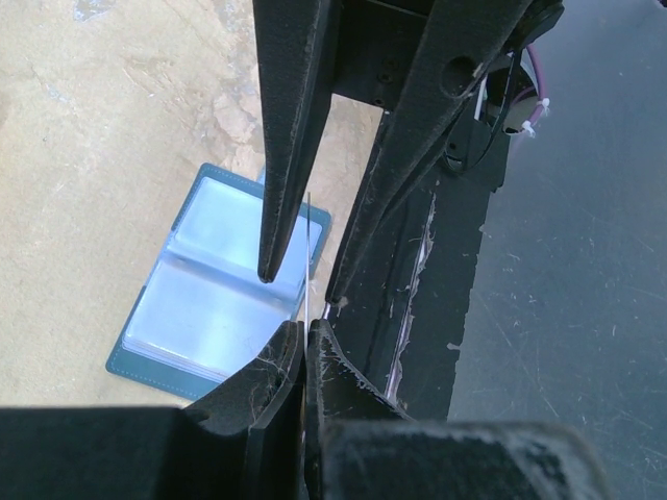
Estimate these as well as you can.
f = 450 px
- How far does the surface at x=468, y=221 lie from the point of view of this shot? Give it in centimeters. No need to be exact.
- 38 cm
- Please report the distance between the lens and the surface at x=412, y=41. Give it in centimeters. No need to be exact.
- 14 cm
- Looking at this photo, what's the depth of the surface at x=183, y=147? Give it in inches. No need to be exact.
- 13 in
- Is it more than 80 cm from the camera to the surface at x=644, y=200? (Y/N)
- N
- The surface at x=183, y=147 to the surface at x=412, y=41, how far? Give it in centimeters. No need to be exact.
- 24 cm
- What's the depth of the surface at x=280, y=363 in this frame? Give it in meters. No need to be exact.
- 0.10 m
